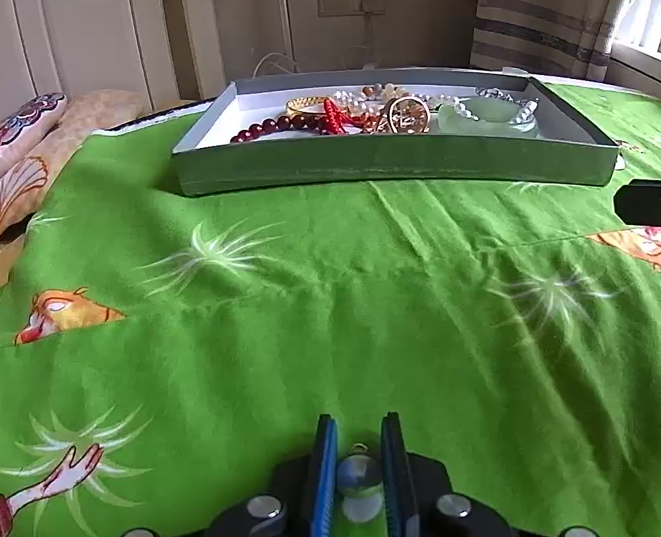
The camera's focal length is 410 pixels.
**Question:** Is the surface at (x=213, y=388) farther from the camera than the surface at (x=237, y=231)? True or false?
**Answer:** false

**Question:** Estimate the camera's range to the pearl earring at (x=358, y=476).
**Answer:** 109 millimeters

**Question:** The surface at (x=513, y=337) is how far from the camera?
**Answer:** 149 millimeters

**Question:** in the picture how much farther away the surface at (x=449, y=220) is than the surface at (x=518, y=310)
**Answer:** 52 millimeters

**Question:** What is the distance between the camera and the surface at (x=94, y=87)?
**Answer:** 898 millimeters

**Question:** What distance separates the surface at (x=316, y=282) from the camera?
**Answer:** 183 millimeters

